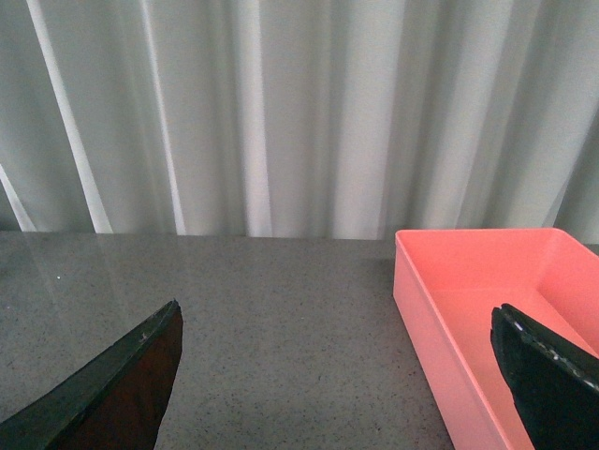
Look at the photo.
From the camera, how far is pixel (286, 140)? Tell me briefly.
61.9 centimeters or so.
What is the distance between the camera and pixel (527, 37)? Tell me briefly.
Looks like 54.7 centimeters.
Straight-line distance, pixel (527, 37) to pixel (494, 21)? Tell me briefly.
Approximately 7.3 centimeters.
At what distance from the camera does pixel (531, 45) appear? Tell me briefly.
About 55.4 centimeters from the camera.
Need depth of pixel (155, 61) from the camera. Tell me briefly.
Roughly 54.4 centimeters.
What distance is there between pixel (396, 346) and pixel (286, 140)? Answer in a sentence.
That's roughly 36.2 centimeters.
